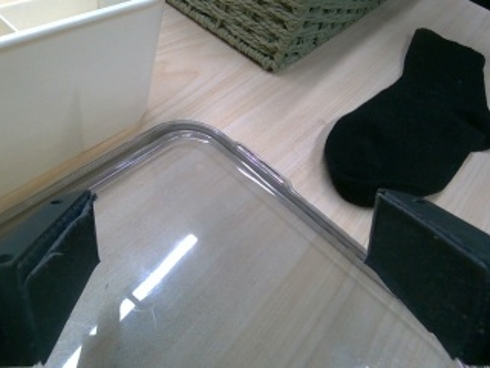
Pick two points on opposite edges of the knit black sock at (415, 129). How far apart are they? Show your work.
True size ≈ 7.6 cm
Edge pixels: (377, 95), (458, 167)
Size in the image = √((458 - 377)² + (167 - 95)²) = 108 px
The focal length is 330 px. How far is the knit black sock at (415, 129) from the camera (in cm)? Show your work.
Depth = focal length × true size / size in the image = 330 × 7.6 / 108 = 23.2 cm
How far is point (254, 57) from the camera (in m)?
0.249
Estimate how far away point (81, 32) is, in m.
0.117
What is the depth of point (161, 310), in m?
0.138
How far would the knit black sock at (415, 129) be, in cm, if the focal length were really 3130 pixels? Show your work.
Depth = focal length × true size / size in the image = 3130 × 7.6 / 108 = 220.3 cm
